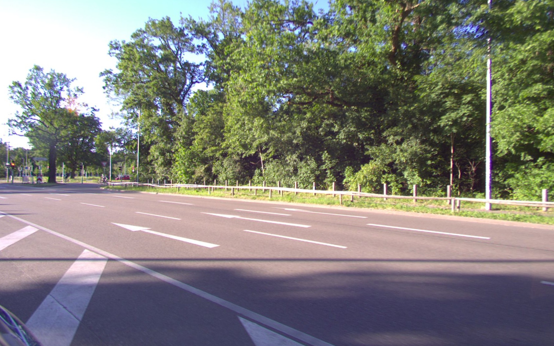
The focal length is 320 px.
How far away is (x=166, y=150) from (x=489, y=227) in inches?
1392

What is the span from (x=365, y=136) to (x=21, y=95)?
1928 inches

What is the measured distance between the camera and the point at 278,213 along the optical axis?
40.6 ft

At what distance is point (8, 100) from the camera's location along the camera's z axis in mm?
47101

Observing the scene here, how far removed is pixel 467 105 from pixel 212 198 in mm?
14805

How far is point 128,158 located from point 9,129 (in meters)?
17.8

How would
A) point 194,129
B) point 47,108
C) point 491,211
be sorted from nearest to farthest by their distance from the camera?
point 491,211 → point 194,129 → point 47,108

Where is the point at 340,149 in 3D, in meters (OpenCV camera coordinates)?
(4.65, -1.69, 23.74)

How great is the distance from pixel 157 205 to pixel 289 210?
612 centimetres

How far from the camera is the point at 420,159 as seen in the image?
1860 cm

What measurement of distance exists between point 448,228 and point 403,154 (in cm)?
927

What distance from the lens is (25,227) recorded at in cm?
894

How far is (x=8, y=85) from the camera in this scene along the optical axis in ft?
149

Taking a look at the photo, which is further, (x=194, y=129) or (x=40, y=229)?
(x=194, y=129)

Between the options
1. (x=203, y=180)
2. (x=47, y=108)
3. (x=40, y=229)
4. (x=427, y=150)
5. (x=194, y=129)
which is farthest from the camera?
(x=47, y=108)

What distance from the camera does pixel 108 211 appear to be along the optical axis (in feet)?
41.5

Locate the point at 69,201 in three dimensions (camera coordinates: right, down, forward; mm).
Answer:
(-11114, 1494, 17299)

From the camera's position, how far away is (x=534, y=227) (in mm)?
9716

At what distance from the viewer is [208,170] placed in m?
32.0

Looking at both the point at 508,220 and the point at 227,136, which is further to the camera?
the point at 227,136

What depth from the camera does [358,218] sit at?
432 inches

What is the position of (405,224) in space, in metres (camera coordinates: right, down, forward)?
(3.79, 1.49, 9.64)

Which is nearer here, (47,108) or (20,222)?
(20,222)
